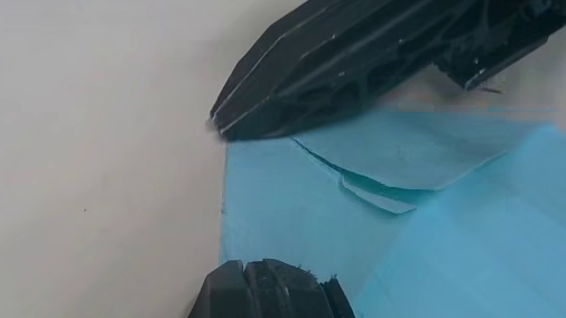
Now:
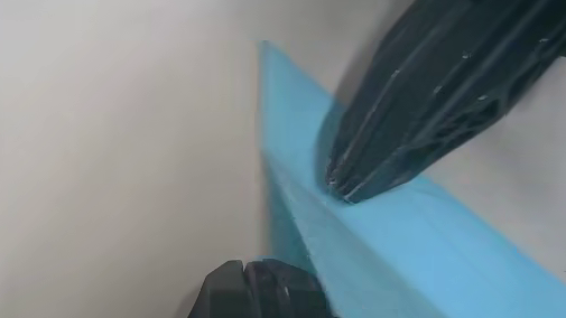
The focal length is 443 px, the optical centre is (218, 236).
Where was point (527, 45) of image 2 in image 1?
moved
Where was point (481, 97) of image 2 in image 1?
moved
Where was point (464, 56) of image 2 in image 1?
moved
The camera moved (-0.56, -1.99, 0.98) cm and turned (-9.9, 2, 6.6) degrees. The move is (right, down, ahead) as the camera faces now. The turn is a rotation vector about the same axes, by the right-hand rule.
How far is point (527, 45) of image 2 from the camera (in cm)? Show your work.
Same point in image 1: it moved, so can't triangulate
Depth by eye ≈ 8.3 cm
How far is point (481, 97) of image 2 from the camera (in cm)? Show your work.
Same point in image 1: it moved, so can't triangulate
Depth by eye ≈ 8.7 cm
